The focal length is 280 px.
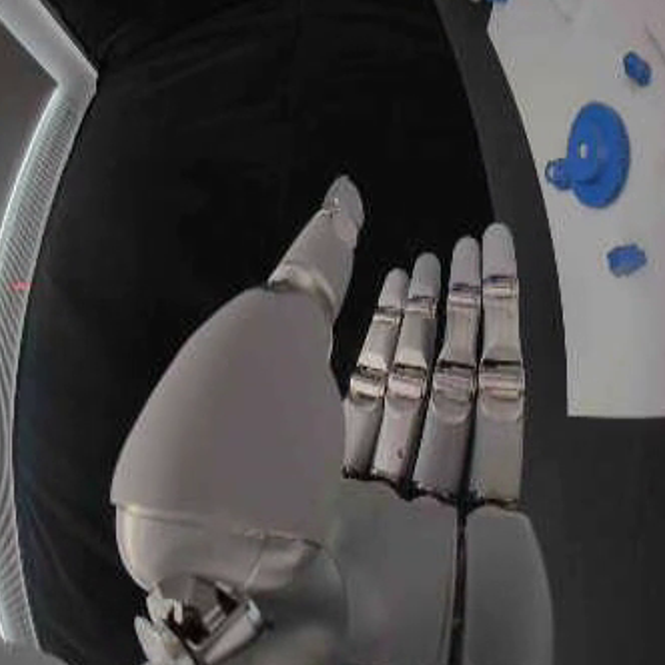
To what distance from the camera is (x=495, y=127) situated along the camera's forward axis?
0.963 feet

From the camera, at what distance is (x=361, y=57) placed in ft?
2.39

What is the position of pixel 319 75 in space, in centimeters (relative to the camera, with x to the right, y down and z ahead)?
(-3.3, -66.2, 73.0)

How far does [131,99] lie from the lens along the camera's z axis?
0.86 meters

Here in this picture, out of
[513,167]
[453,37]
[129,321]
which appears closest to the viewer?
[513,167]

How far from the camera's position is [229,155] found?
71.0 cm

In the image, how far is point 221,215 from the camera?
2.192ft

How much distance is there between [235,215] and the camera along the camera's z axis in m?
0.66

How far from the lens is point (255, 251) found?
63.5cm

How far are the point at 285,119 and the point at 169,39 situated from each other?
1.00 meters

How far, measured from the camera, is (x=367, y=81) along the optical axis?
703 mm

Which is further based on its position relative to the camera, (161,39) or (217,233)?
(161,39)

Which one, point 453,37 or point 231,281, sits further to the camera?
point 231,281

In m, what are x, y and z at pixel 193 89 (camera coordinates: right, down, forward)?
(-0.527, -0.751, 0.804)

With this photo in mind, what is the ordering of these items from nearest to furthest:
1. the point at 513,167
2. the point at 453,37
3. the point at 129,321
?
the point at 513,167
the point at 453,37
the point at 129,321

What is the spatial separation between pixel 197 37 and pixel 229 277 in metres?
1.09

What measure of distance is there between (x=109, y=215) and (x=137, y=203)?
126mm

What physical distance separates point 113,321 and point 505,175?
896mm

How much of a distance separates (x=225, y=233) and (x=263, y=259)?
0.435 feet

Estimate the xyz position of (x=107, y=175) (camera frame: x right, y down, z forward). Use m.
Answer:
(-0.854, -0.478, 0.754)

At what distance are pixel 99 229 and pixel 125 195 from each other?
0.13m

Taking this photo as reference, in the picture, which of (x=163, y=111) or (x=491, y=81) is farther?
(x=163, y=111)

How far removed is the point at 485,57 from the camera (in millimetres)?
274
